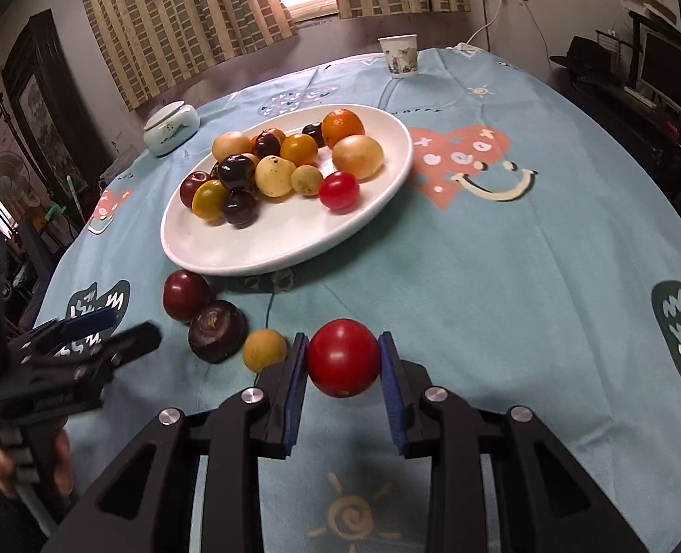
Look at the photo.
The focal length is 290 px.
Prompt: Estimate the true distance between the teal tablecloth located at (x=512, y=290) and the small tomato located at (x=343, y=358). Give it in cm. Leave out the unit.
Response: 12.0

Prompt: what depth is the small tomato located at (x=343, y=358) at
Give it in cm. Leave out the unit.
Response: 10.2

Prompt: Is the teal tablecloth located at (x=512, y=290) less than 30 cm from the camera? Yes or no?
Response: Yes

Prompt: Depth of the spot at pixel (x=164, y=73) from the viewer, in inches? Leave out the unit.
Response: 33.0

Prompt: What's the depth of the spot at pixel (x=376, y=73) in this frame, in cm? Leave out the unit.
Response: 45.3

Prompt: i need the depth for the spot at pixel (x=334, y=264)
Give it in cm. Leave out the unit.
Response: 20.4

